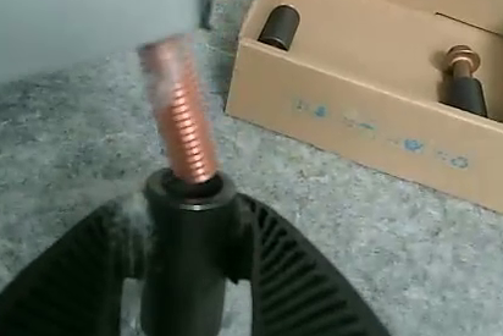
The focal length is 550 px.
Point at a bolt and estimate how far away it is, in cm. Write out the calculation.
Pixel: (463, 61)
Edge pixels: (448, 50), (474, 72)
Apparent size = √((474 - 448)² + (72 - 50)²) = 34 px
True size ≈ 2.0 cm
Depth = focal length × true size / apparent size = 550 × 2.0 / 34 = 32.4 cm
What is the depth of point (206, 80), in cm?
30.5
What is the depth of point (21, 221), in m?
0.23
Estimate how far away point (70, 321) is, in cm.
8.6
